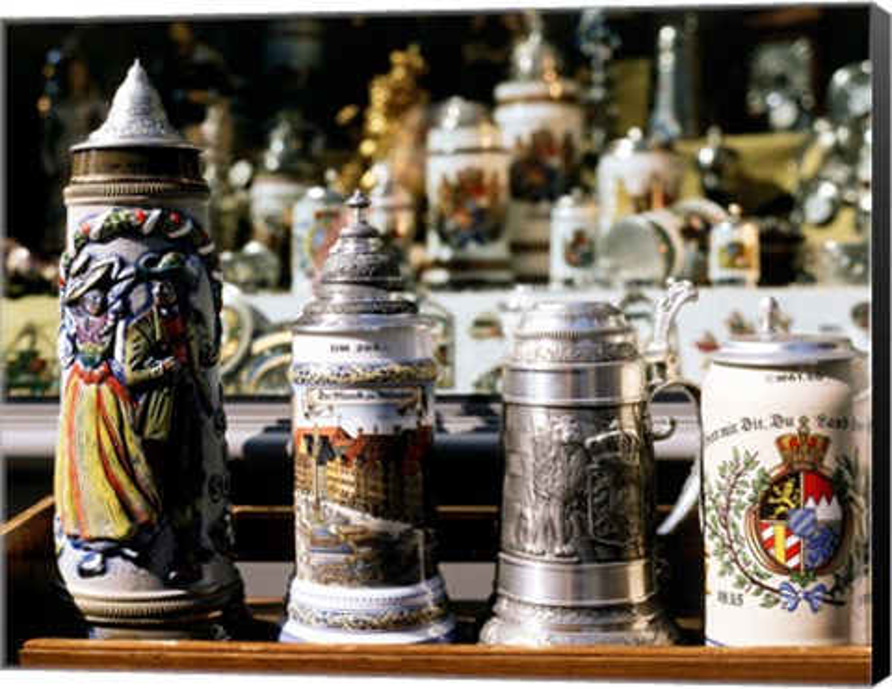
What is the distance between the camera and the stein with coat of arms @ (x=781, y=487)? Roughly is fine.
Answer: 94 centimeters
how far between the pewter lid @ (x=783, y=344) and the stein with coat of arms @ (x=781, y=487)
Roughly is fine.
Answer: 7 centimeters
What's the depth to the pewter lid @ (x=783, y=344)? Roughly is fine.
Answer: 94 centimeters
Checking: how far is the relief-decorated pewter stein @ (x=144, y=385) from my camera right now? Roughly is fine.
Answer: 96 centimeters
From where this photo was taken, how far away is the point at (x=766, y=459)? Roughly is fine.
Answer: 94 centimeters
